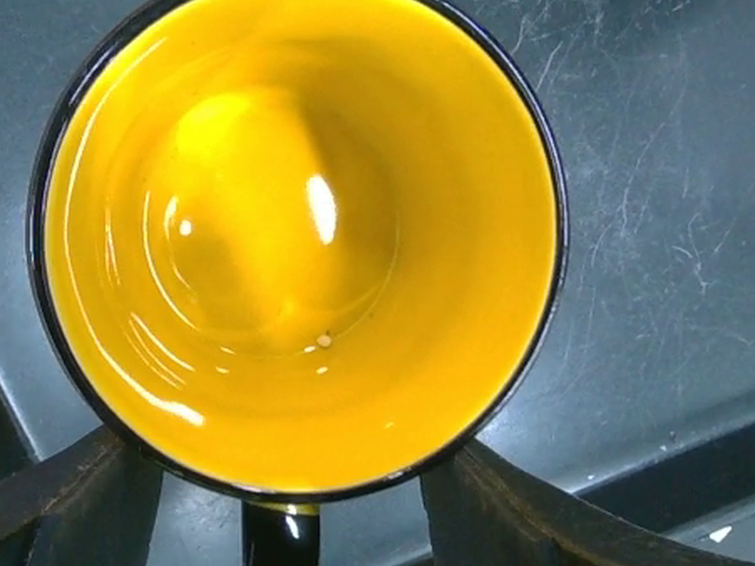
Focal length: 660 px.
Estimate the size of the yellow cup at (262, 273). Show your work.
Actual span: about 8.6 cm
Endpoints: (91, 406), (520, 74)
Span in the image = sqrt((520 - 91)^2 + (406 - 74)^2) = 542 px
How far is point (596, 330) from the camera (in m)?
0.21
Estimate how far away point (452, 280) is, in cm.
12.9
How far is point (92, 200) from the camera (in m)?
0.11
